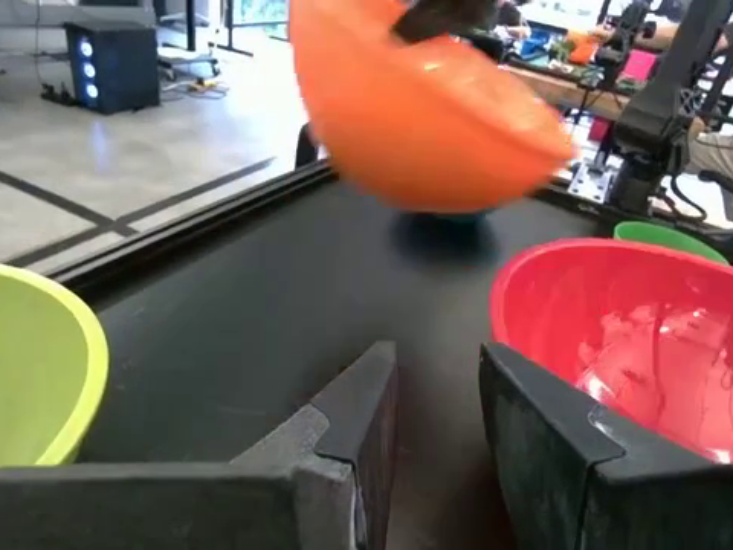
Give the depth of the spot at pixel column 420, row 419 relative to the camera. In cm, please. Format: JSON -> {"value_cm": 30.8}
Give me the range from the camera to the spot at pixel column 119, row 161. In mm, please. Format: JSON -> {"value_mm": 2512}
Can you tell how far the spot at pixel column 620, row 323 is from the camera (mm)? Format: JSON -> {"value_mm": 301}
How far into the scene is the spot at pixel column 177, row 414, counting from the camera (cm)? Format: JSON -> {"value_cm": 28.3}
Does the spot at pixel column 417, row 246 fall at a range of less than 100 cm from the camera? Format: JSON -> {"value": true}
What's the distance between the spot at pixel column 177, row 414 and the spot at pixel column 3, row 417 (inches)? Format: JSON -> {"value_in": 3.2}
